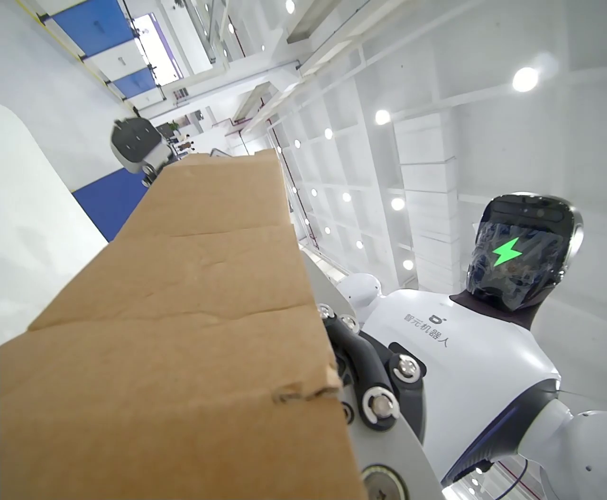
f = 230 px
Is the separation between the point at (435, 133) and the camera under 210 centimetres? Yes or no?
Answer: no
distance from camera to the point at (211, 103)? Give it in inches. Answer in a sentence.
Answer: The distance from the camera to the point at (211, 103) is 243.1 inches.
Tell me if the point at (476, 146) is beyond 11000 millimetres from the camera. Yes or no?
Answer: no
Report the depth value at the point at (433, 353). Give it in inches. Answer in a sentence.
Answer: The point at (433, 353) lies at roughly 12.9 inches from the camera.
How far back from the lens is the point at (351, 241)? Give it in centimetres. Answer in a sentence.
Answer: The point at (351, 241) appears at a camera distance of 776.1 centimetres.
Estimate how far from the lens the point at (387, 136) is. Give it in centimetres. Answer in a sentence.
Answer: The point at (387, 136) has a depth from the camera of 587.7 centimetres.
